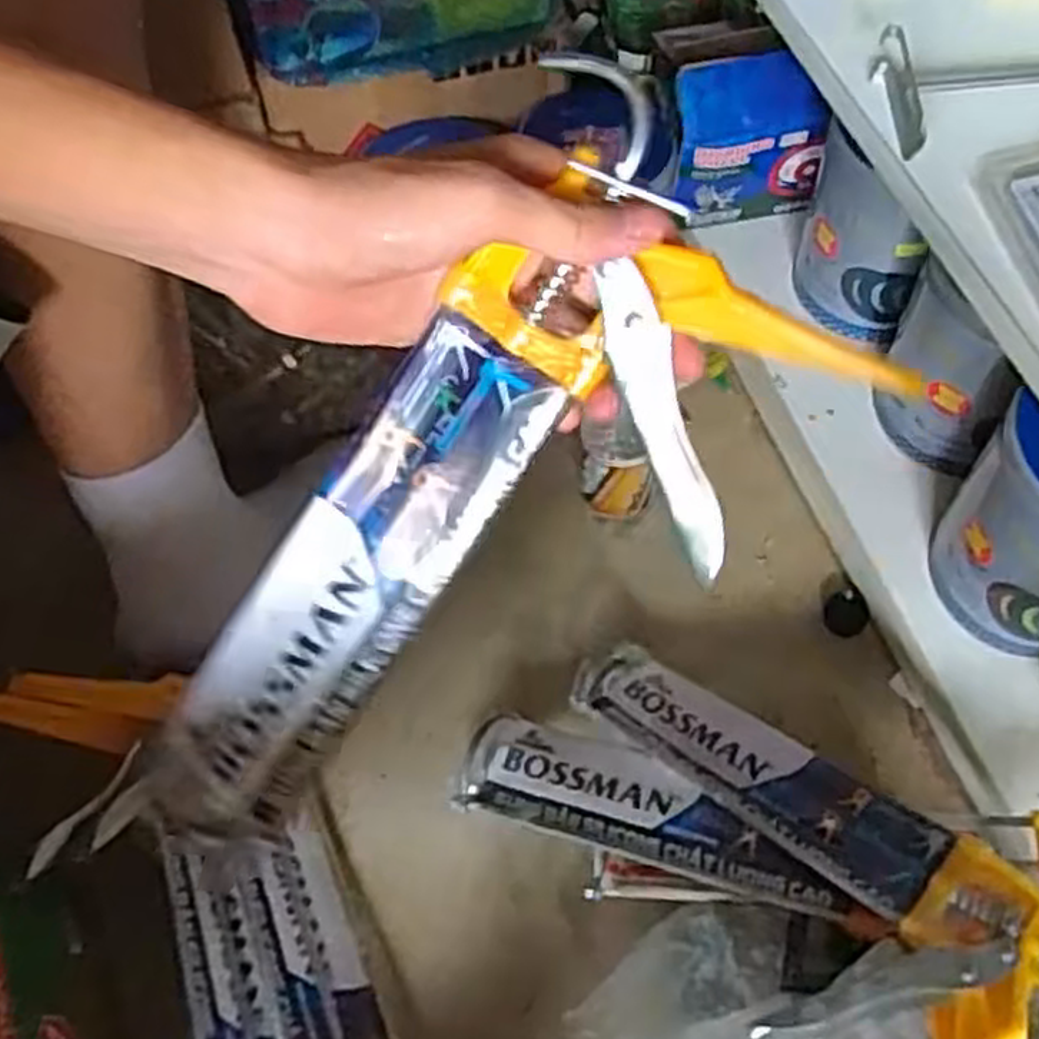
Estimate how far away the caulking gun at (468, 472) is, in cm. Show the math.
Edge pixels: (35, 876), (729, 275)
Real span ≈ 34.6 cm
Apparent span = √((729 - 35)² + (876 - 275)²) = 918 px
Focal length ≈ 1020 px
Depth = focal length · real span / apparent span = 1020 · 34.6 / 918 = 38.4 cm
